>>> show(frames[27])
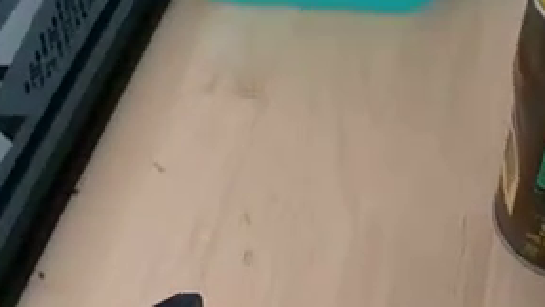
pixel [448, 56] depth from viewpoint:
241 millimetres
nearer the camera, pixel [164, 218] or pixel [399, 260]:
pixel [399, 260]
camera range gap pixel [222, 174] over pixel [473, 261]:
42 millimetres
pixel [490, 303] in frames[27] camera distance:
181 millimetres
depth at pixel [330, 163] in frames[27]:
224 millimetres
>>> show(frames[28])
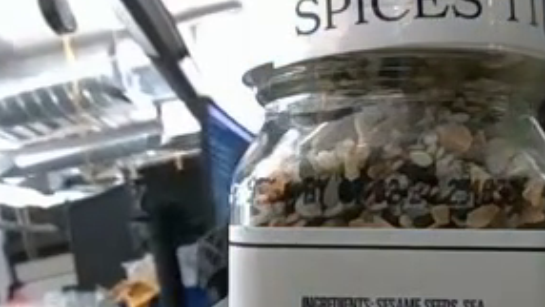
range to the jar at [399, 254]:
72 millimetres
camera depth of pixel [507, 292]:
70 millimetres
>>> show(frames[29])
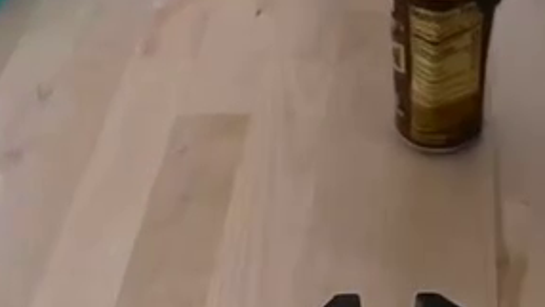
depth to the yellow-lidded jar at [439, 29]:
269 millimetres
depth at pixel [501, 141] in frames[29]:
326 millimetres
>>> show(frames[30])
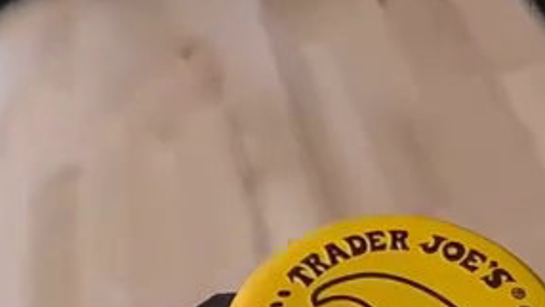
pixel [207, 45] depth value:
555 millimetres
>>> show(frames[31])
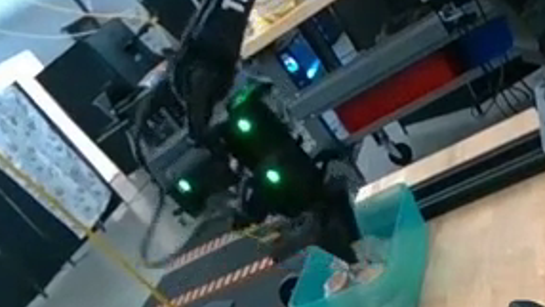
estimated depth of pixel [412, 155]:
3050 millimetres
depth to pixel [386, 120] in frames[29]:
352 millimetres
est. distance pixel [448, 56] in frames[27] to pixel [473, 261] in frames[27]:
88 millimetres
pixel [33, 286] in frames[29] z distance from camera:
330 millimetres
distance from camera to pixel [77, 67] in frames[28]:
4437 millimetres
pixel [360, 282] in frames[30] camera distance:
83 millimetres
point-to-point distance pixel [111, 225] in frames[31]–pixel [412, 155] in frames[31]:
3968 millimetres
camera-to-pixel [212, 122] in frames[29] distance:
379 millimetres
